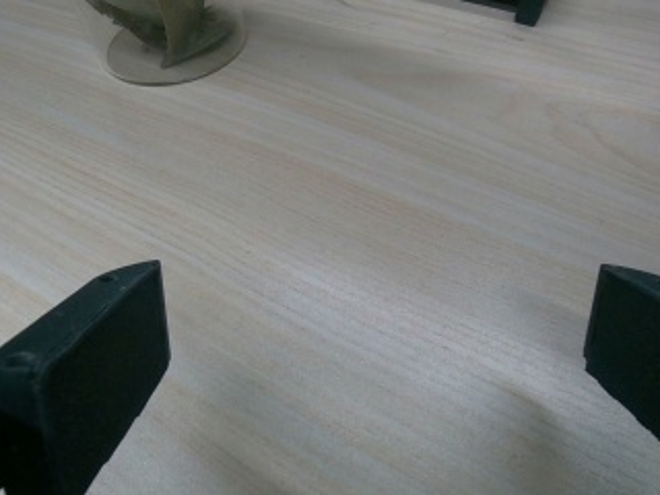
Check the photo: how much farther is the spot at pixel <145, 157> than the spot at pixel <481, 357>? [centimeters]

Around 5cm.

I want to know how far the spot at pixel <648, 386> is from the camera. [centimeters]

Around 7cm.

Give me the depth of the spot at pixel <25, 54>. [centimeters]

Around 20cm.

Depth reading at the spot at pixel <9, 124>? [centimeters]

Around 17cm.

